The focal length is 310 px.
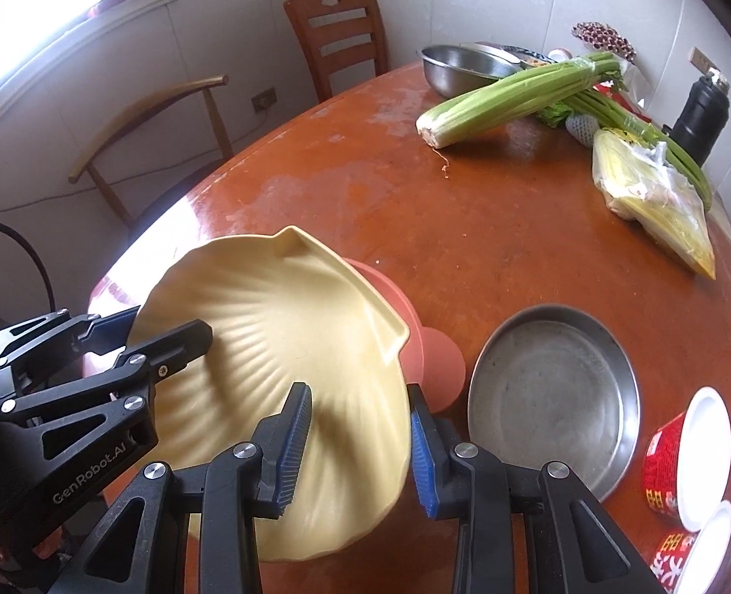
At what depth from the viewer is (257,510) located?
0.059 m

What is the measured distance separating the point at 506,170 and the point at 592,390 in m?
0.232

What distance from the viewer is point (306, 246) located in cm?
13.7

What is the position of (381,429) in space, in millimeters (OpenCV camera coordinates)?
(6, 48, 106)

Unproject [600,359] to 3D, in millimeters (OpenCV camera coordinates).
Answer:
(173, 43, 175)

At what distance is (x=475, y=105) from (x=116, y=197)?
90.6cm

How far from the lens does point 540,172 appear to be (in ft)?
0.949

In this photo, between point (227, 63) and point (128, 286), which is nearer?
point (128, 286)

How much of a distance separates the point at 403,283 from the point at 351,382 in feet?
0.353

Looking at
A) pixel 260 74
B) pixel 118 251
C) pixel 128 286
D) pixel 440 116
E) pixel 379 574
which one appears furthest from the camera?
pixel 260 74

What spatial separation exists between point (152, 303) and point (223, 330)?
0.043 metres

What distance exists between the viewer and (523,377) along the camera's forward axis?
0.177m

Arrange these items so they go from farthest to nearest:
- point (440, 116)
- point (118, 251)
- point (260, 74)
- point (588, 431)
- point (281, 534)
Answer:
point (260, 74), point (118, 251), point (440, 116), point (588, 431), point (281, 534)

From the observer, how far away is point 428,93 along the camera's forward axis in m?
0.383

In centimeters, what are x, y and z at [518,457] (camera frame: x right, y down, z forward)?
(9.3, 9.6, 15.2)

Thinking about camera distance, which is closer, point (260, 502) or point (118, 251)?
point (260, 502)

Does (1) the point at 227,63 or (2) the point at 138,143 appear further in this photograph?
(1) the point at 227,63

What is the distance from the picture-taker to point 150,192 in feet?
2.407

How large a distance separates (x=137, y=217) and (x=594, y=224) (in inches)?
41.56

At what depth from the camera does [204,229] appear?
0.814 feet

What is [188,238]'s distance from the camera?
244mm

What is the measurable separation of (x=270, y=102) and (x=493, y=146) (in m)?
1.029

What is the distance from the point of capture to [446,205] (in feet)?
0.837
